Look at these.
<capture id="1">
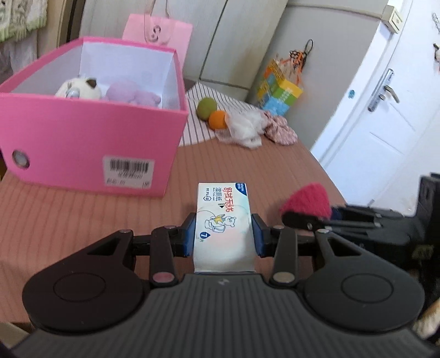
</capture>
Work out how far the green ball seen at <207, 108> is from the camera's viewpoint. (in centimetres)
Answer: 37.9 centimeters
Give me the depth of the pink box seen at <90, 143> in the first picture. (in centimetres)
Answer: 14.8 centimeters
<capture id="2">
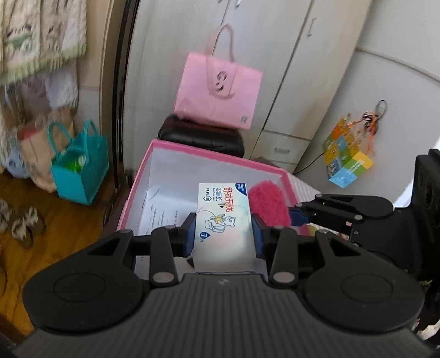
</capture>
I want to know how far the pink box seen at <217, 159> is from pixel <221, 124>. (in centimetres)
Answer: 54.7 centimeters
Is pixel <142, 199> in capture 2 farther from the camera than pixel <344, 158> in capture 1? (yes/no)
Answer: no
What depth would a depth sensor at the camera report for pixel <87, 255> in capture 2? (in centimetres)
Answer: 6.1 centimeters
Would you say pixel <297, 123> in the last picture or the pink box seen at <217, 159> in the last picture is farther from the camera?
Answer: pixel <297, 123> in the last picture
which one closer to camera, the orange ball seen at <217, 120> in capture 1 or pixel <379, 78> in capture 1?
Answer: the orange ball seen at <217, 120> in capture 1
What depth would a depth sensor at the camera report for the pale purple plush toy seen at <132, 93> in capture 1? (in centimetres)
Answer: 30.9 centimeters
